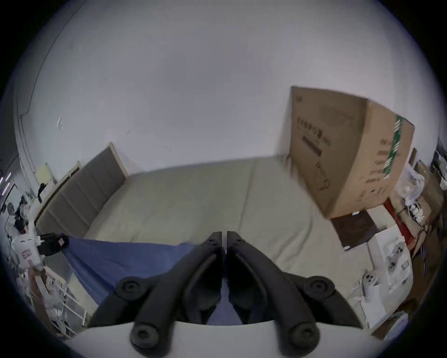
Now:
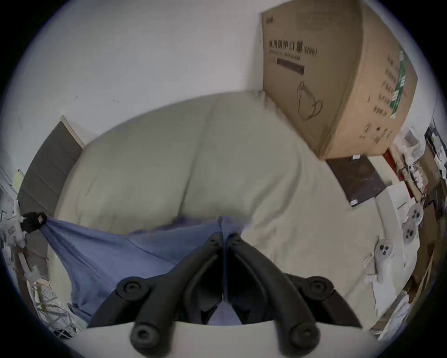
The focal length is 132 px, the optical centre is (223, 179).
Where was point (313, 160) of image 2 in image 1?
[320, 219]
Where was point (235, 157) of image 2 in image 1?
[270, 218]
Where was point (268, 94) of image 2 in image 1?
[293, 161]
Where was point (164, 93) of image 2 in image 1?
[211, 151]
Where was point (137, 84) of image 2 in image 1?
[188, 139]
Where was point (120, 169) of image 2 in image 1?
[180, 213]
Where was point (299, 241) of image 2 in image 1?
[306, 271]
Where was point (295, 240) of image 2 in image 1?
[303, 270]
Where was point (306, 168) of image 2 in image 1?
[315, 226]
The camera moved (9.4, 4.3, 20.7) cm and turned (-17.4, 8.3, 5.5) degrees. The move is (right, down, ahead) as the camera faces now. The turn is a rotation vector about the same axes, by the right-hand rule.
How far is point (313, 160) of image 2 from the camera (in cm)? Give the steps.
Match in image 1: (320, 219)
Lens distortion: too large to triangulate
Estimated depth: about 33.0 cm
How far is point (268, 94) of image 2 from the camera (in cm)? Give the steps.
Match in image 1: (293, 161)
Lens distortion: too large to triangulate
Estimated depth: about 60.8 cm
